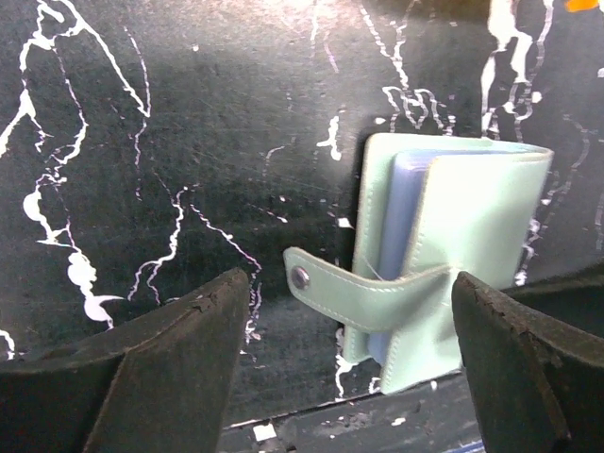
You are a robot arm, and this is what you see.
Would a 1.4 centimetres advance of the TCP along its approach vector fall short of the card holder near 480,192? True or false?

True

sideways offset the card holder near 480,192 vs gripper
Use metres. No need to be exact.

0.05 metres to the right, roughly.

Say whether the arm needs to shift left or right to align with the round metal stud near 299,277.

Pretty sure it's left.

